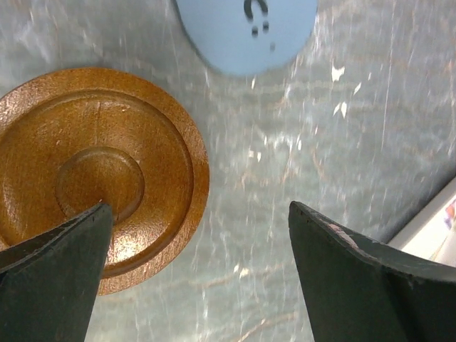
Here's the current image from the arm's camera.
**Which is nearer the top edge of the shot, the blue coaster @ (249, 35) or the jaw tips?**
The blue coaster @ (249, 35).

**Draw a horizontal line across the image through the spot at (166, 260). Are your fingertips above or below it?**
Above.

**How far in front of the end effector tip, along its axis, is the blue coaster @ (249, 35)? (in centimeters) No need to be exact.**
8 centimeters.

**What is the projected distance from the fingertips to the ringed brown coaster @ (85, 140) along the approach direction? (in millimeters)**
19 millimeters.

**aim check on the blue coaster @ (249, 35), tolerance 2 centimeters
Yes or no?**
No.

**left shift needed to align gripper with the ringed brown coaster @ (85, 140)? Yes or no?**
Yes.

